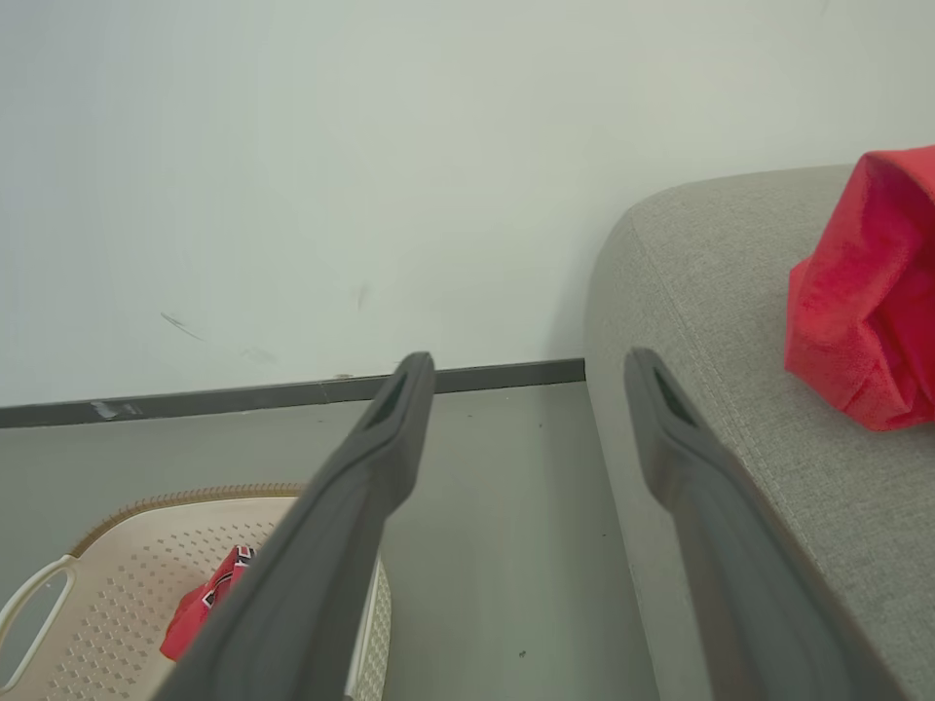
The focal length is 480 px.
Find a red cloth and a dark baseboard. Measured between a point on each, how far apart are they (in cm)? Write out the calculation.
Red cloth: at (185, 614), depth ~ 45.3 cm
Dark baseboard: at (557, 371), depth ~ 70.8 cm
Offset across the image ~ 44.7 cm
Depth offset = 70.8 - 45.3 = 25.5 cm
Straight-line distance = sqrt(offset across the image**2 + depth offset**2) = sqrt(44.7**2 + 25.5**2) = 51.5 cm
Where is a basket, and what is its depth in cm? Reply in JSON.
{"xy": [150, 553], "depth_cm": 46.9}
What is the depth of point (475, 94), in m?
0.458
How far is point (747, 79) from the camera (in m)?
0.451
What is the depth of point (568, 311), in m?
0.637
